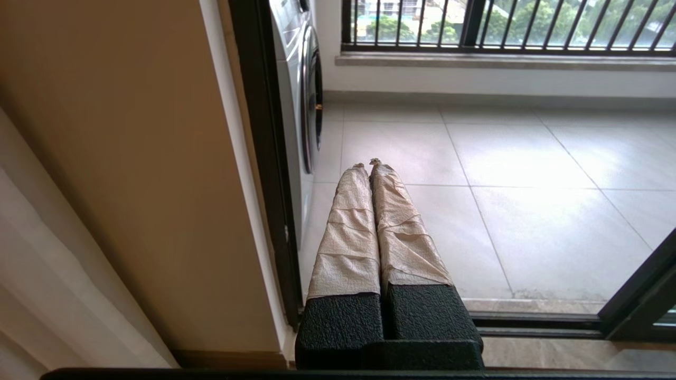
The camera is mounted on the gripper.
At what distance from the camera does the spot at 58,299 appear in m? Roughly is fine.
about 0.6 meters
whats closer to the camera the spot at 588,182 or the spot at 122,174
the spot at 122,174
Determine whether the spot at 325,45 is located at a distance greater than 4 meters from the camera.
nope
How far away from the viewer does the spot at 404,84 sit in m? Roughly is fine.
about 2.4 meters
